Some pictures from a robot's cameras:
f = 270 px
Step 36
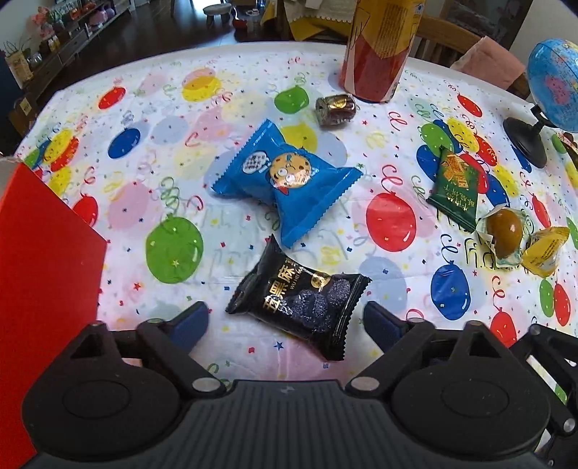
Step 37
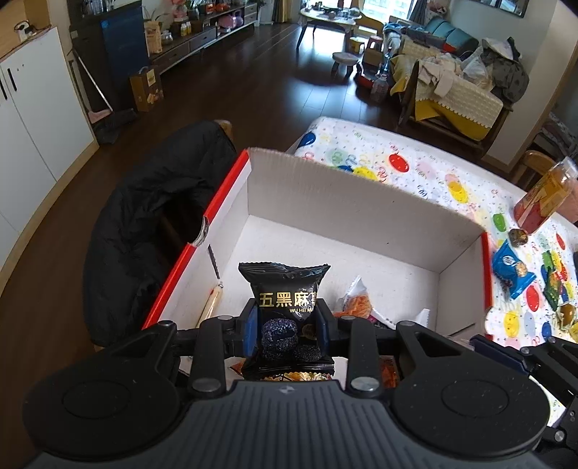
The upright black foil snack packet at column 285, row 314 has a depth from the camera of 0.14 meters.
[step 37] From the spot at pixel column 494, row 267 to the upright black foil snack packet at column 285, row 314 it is 0.37 meters.
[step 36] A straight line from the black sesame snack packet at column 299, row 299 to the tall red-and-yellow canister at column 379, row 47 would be 0.24 meters long.
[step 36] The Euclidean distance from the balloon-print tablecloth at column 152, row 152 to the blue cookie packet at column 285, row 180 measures 0.14 meters.
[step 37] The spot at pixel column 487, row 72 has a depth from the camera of 1.26 meters.
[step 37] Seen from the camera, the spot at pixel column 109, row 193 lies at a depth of 1.25 meters.
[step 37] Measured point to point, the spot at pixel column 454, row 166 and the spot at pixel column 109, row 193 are 1.54 meters apart.
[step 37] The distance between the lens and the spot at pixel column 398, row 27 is 2.49 meters.
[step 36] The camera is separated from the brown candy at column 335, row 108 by 0.22 meters.
